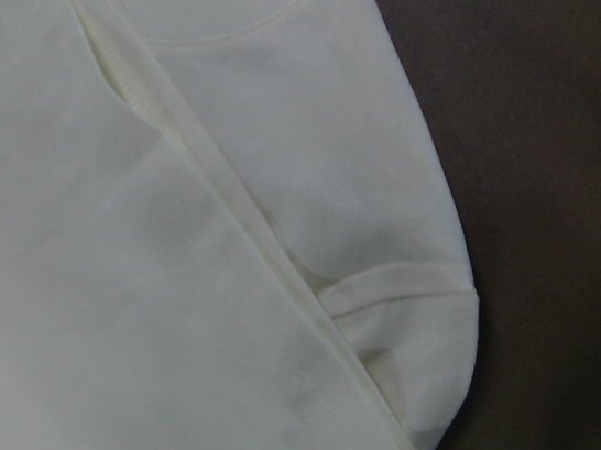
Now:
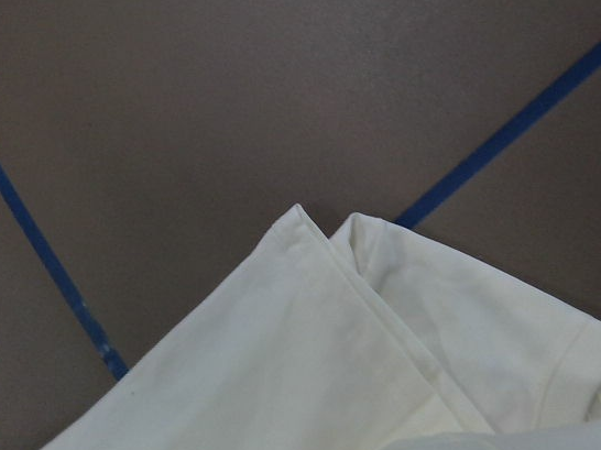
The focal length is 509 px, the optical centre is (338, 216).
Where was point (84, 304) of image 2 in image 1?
out of view
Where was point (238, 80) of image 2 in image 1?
out of view
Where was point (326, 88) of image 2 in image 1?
out of view
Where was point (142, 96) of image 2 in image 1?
out of view
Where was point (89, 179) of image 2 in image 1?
out of view
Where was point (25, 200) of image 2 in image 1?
out of view
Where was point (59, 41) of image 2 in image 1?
out of view
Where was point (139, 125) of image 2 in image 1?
out of view
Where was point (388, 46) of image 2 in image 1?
out of view
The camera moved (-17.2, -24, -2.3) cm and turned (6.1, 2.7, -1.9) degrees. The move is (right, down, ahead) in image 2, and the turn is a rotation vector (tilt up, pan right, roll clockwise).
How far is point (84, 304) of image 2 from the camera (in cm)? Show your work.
Same point in image 1: out of view, so can't triangulate
Depth by eye ≈ 29.9 cm
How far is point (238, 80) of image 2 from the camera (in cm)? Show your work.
Same point in image 1: out of view, so can't triangulate
Depth by eye ≈ 29.9 cm
